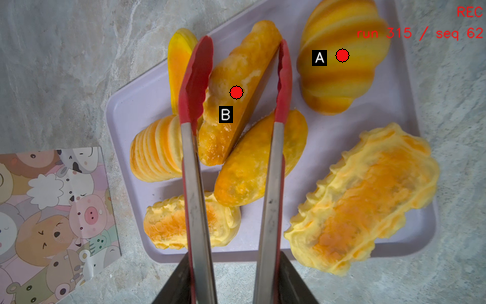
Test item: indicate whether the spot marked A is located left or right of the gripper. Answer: right
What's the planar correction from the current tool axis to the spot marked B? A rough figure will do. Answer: right: 0.00 m, up: 0.07 m
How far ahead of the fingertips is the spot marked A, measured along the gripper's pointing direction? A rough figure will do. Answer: 0.09 m
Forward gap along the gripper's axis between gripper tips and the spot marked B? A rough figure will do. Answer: 0.09 m
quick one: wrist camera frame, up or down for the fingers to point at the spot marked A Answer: up
